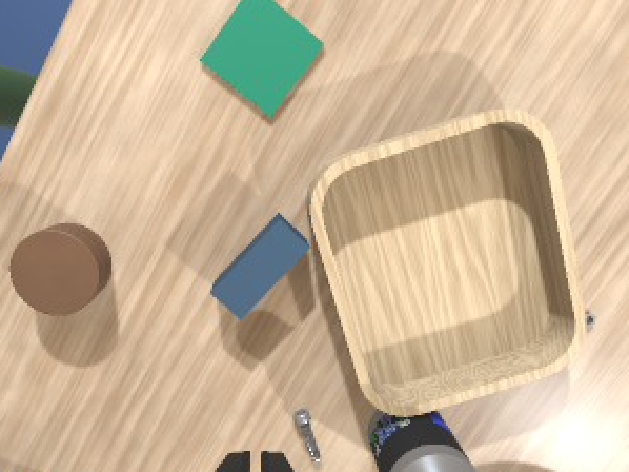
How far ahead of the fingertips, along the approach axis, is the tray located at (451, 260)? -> 28.3 centimeters
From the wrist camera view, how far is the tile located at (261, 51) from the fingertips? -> 30.6 centimeters
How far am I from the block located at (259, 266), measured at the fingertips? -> 24.7 centimeters
